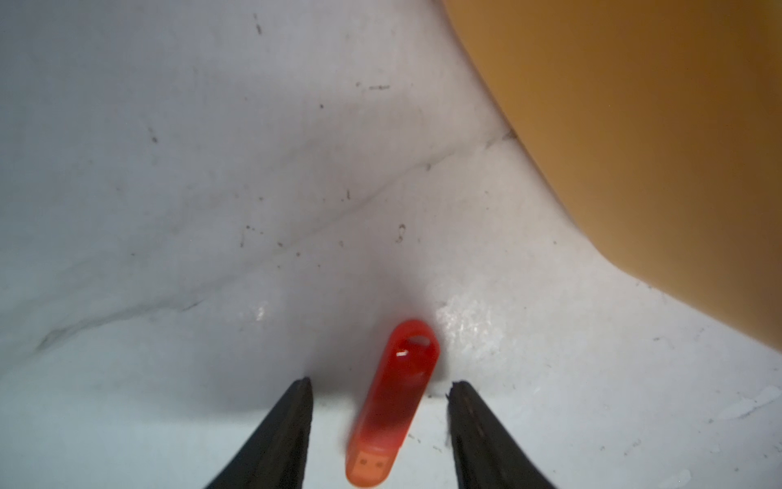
how much up/down does the arm need to go, in the gripper frame, to face the orange-red drive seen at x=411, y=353 straight on
(Unit: cm) Tell me briefly.
1.6 centimetres up relative to the gripper axis.
Which direction and how far sideways to align the fingertips with the orange-red drive? (Unit: cm) Tell me briefly.
0.8 centimetres to the right, more or less.
What distance is the orange-red drive from the camera at? (Unit: cm) Answer in a sentence.
The camera is 9.0 centimetres from the orange-red drive.
